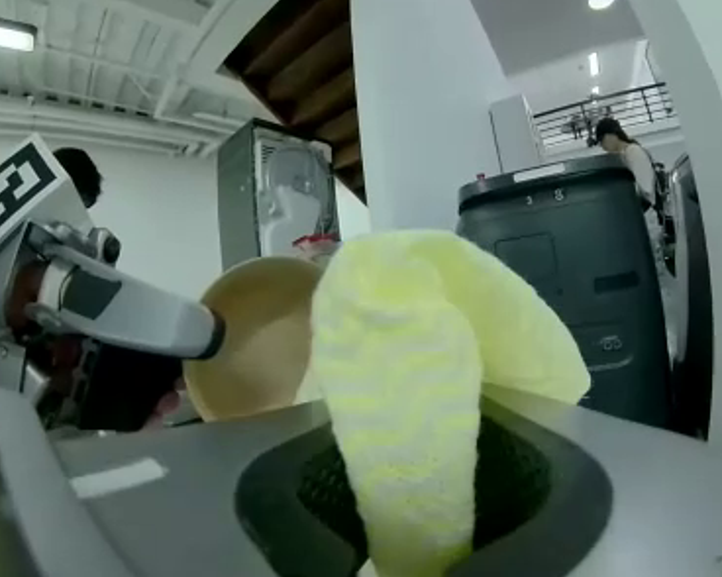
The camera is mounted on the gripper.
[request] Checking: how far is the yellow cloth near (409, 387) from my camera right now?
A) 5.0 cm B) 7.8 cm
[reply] B
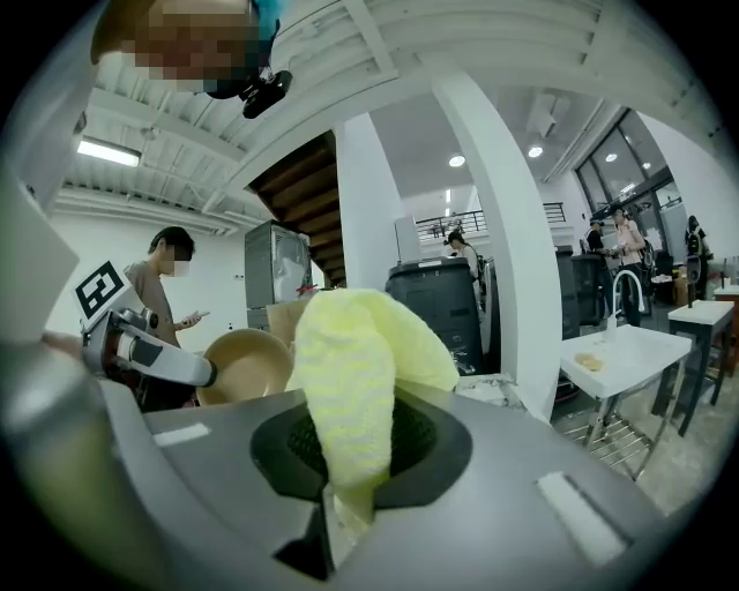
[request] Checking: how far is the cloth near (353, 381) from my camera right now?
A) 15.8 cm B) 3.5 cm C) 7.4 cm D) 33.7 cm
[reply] C
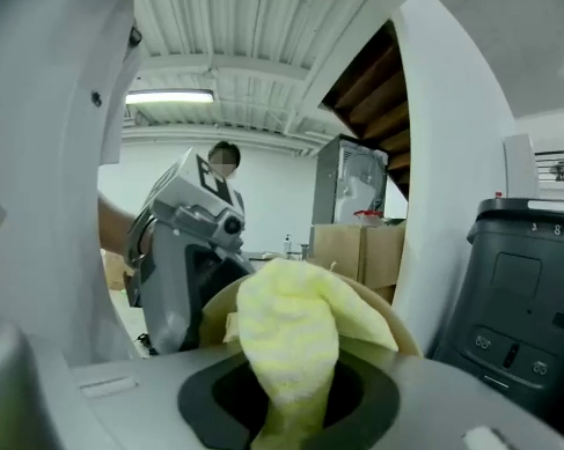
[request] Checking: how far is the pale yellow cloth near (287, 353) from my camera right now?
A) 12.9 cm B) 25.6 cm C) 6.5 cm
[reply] C
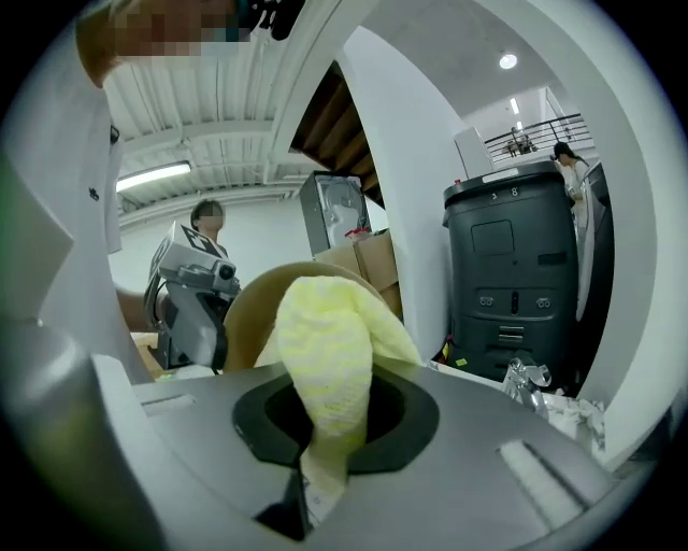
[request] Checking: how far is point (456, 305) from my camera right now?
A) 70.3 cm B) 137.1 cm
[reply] A
